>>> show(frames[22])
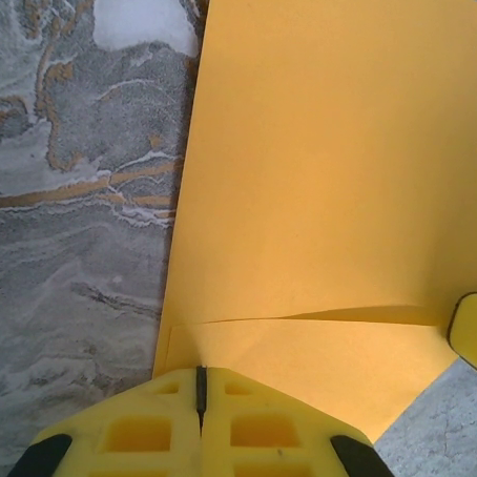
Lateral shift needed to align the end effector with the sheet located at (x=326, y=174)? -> right: 31 mm
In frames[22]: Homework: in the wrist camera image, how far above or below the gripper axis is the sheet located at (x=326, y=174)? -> up: 41 mm
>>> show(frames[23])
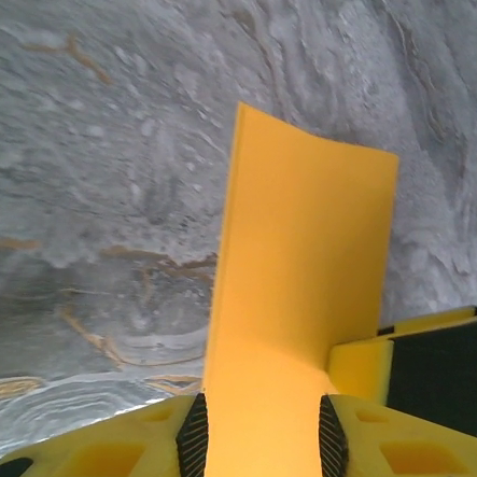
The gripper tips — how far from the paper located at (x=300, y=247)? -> 93 mm
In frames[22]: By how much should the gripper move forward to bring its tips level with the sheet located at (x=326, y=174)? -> 32 mm
